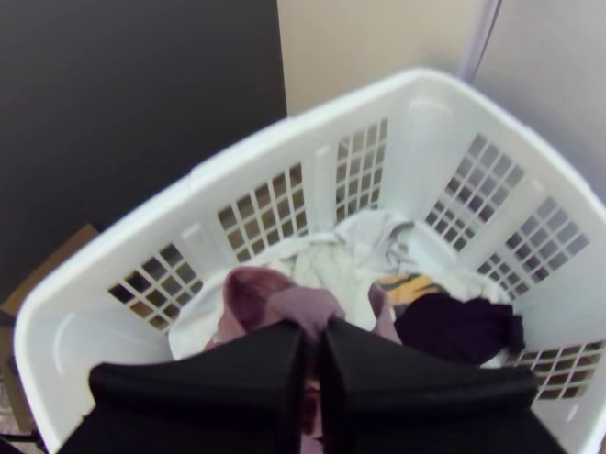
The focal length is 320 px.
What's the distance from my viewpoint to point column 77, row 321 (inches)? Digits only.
9.3
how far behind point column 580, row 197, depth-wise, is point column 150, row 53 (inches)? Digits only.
14.0
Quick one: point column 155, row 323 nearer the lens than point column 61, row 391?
Nope.
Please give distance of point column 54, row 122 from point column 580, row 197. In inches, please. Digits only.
38.0
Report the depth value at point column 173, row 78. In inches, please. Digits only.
27.8
